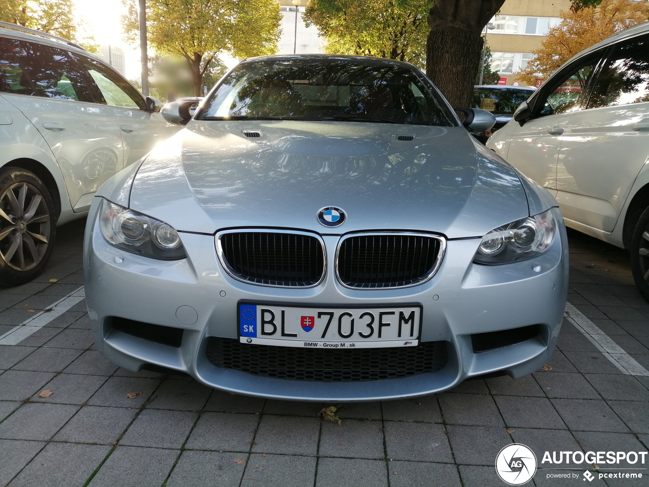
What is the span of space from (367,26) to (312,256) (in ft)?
72.3

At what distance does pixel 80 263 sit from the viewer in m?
4.34

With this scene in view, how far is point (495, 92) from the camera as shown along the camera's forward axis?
10.8 m

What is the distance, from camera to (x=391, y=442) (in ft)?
6.96

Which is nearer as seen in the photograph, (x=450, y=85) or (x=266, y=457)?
(x=266, y=457)

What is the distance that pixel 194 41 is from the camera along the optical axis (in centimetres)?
2458

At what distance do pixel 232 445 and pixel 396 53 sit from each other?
23.4 m

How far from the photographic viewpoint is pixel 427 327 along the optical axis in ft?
6.47

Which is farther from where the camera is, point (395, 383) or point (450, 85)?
point (450, 85)

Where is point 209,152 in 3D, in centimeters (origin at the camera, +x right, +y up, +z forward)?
(-55, 44, 259)

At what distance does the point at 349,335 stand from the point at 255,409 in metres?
0.65

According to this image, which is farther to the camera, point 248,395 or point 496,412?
point 496,412

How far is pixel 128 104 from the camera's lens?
5.12 meters

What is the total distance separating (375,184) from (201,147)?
97 centimetres

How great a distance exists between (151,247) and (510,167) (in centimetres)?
174

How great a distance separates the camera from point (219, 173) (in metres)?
2.33

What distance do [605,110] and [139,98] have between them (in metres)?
4.18

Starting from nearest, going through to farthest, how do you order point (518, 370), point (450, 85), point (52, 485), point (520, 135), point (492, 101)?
point (52, 485) → point (518, 370) → point (520, 135) → point (450, 85) → point (492, 101)

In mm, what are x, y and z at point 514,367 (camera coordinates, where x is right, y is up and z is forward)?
(749, -488, 2127)

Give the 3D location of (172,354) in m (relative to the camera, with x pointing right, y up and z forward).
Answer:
(-0.59, -0.43, 2.08)

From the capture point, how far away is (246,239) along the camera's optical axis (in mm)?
2012

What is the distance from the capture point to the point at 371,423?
2.24 metres

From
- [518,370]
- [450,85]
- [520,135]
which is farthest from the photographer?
[450,85]
